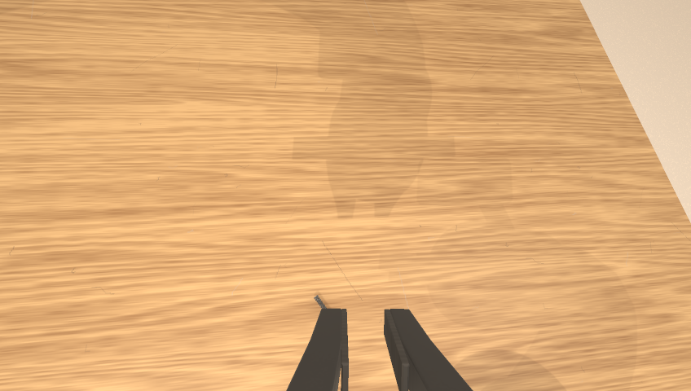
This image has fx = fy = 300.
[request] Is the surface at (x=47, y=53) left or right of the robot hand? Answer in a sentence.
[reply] To reach the surface at (x=47, y=53), the hand has to go left.
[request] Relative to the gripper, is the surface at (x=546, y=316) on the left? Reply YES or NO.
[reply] NO
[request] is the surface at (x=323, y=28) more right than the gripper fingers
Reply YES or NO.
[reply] NO
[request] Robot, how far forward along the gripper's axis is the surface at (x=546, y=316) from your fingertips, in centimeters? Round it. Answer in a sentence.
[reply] For the fingertips to be even with the surface at (x=546, y=316), the arm must advance 10 cm.
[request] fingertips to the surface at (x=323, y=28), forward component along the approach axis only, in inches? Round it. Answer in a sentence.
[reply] Moving straight along its axis, the tool tip reaches the level of the surface at (x=323, y=28) after 8 in.
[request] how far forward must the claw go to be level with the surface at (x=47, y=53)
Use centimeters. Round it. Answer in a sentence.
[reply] Along the gripper's pointing direction, the surface at (x=47, y=53) lies ahead of the fingertips by 15 cm.
